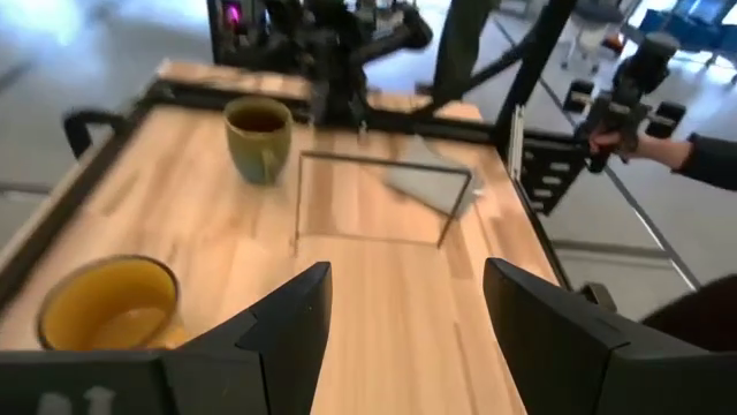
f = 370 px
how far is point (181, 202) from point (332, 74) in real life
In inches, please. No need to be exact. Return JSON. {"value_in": 14}
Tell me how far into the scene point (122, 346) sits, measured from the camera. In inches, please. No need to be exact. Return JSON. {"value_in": 15}
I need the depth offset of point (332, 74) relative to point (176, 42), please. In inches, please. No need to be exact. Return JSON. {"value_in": -76}
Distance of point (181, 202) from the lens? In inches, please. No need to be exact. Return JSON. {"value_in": 22}
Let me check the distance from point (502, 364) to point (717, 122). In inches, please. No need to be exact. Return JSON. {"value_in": 147}
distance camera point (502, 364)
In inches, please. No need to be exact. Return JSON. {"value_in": 19}
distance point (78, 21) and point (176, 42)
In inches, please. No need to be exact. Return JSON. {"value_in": 26}
